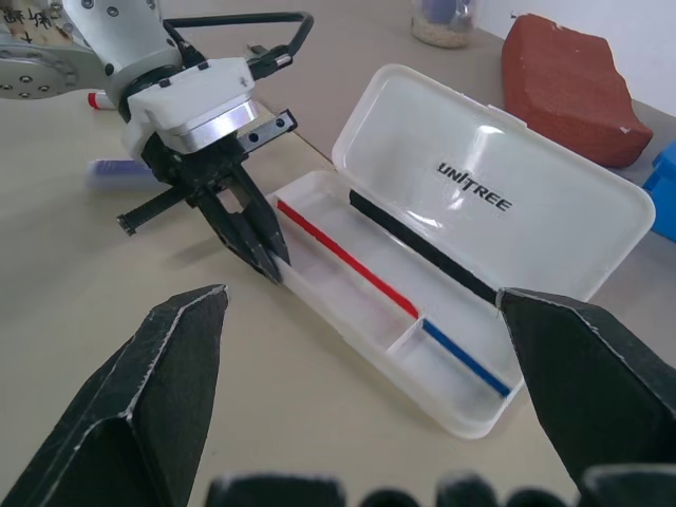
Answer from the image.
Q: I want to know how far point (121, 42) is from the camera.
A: Around 21.8 centimetres.
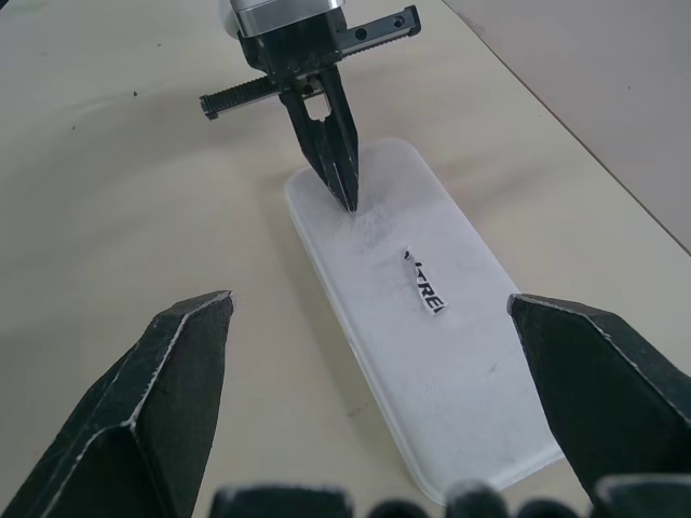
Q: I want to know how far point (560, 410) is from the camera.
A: Around 8.1 centimetres.
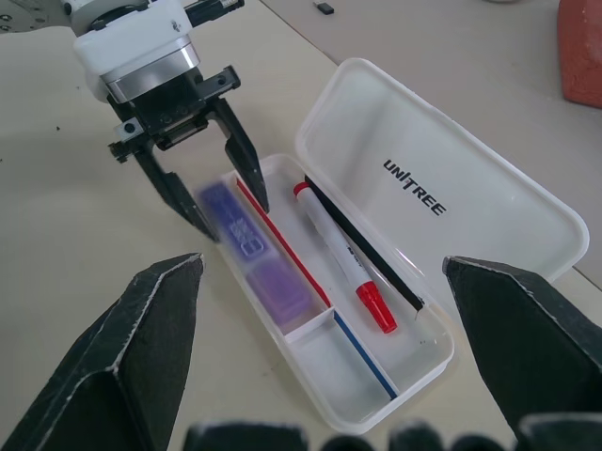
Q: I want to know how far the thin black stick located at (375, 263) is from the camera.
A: Around 25.5 centimetres.
